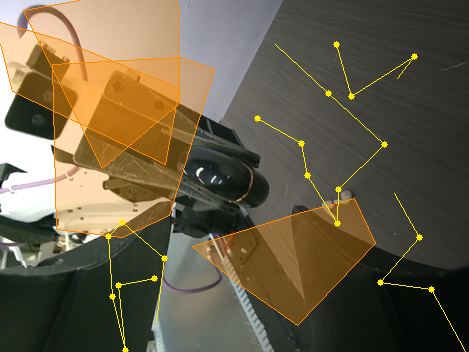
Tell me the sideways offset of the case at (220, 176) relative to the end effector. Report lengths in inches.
Left 0.2 inches
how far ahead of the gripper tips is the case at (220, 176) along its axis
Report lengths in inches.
0.4 inches
